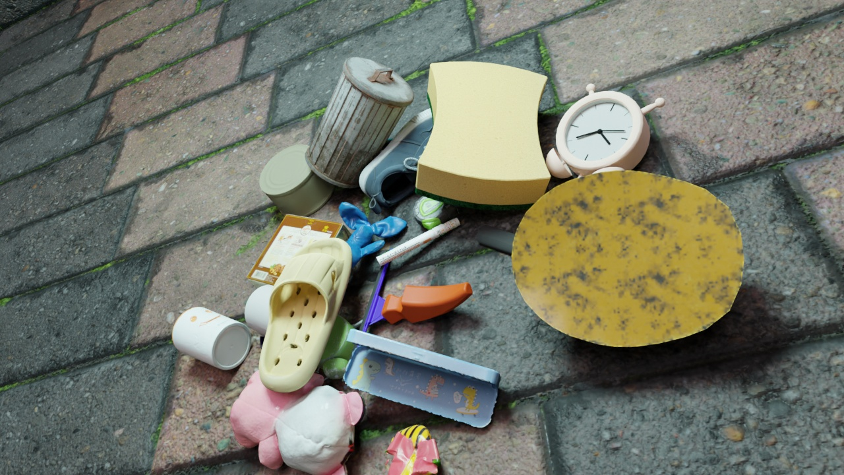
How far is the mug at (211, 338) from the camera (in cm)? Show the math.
Edge pixels: (174, 323), (248, 353)
Real size: about 13.3 cm
Apparent size = sqrt((248 - 174)^2 + (353 - 323)^2) = 80 px
Focal length: about 610 px
Depth = focal length * real size / apparent size = 610 * 13.3 / 80 = 101.4 cm
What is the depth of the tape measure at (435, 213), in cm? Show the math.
Edge pixels: (413, 212), (457, 212)
Real size: about 7.2 cm
Apparent size = 457 - 413 = 44 px
Depth = focal length * real size / apparent size = 610 * 7.2 / 44 = 99.8 cm
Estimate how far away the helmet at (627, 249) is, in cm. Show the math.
Edge pixels: (512, 259), (744, 259)
Real size: about 29.1 cm
Apparent size = 744 - 512 = 232 px
Depth = focal length * real size / apparent size = 610 * 29.1 / 232 = 76.5 cm
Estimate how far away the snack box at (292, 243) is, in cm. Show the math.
Edge pixels: (249, 279), (328, 221)
Real size: about 17.4 cm
Apparent size = sqrt((328 - 249)^2 + (279 - 221)^2) = 98 px
Depth = focal length * real size / apparent size = 610 * 17.4 / 98 = 108.3 cm
